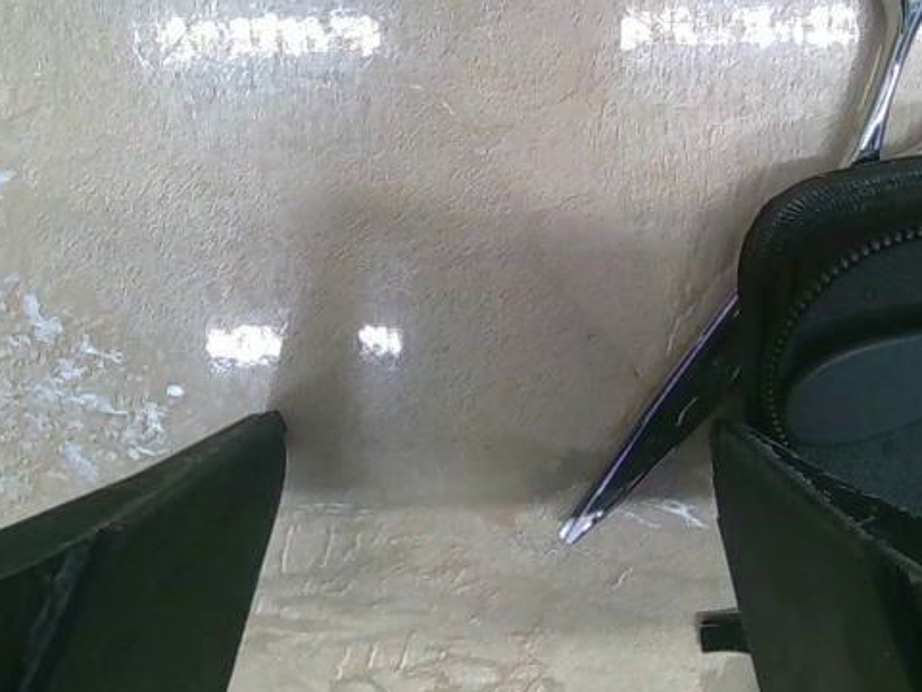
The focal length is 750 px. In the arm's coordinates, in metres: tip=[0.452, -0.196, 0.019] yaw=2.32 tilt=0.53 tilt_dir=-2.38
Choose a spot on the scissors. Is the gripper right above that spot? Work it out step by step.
Scissors: at (703, 379)
Spot straight below the gripper: (498, 426)
Gap right in the image ≈ 0.041 m
Gap up in the image ≈ 0.010 m
Image right, in the arm's axes = (cos(yaw), sin(yaw)) = (cos(2.32), sin(2.32)) = (-0.681, 0.732)
Image up, in the arm's axes = (-sin(yaw), cos(yaw)) = (-0.732, -0.681)
Move = gap right × image right + gap up × image up = 0.041 × (-0.681, 0.732) + 0.010 × (-0.732, -0.681) = (-0.035, 0.023) m
Target = tip + move = (0.452, -0.196) + (-0.035, 0.023) = (0.417, -0.173) m
Length of the move = √((-0.035)² + 0.023²) = 0.042 m
Lined up (within 0.02 m)? 0.042 ≥ 0.02, so no
